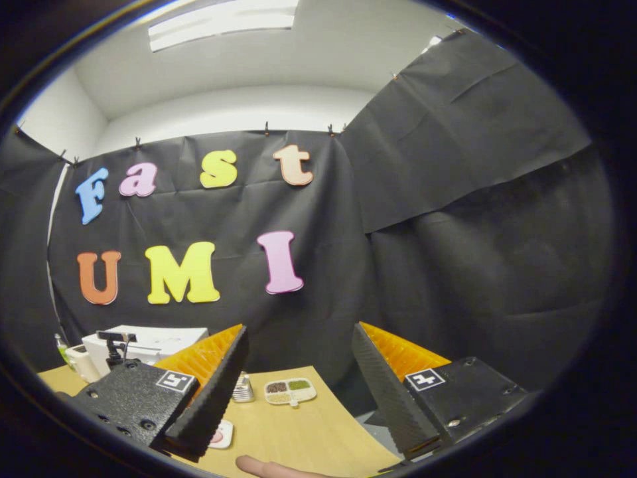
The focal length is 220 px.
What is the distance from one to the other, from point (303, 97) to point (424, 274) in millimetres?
2002

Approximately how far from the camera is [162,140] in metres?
0.824

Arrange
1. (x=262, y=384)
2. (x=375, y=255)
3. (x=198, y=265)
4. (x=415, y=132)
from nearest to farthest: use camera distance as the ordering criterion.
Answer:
(x=262, y=384)
(x=415, y=132)
(x=198, y=265)
(x=375, y=255)

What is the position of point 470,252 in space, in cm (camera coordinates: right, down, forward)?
(49.2, 4.4, 55.3)

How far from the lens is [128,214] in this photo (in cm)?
69.3

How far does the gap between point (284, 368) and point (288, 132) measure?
4.811 feet

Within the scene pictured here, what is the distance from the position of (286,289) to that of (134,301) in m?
0.716

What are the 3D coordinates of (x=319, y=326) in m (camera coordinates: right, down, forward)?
(0.014, 0.456, 0.909)

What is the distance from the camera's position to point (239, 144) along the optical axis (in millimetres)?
1034

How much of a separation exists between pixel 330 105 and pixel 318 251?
1710 mm

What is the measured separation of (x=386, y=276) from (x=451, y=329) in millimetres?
420

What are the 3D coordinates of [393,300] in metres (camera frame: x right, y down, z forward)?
(0.347, 0.309, 0.886)

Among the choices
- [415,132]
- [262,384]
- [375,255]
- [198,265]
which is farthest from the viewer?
[375,255]

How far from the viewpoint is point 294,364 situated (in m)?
0.825

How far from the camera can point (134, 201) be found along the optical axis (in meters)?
0.719

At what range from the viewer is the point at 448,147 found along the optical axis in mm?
565

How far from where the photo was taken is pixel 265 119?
49.34 inches

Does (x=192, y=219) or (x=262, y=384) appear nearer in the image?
(x=262, y=384)

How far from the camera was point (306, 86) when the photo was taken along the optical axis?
5.703ft

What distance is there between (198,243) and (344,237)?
2.276 feet

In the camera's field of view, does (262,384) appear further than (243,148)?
No

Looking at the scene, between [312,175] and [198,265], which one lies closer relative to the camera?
[198,265]

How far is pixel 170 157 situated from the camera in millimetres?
854
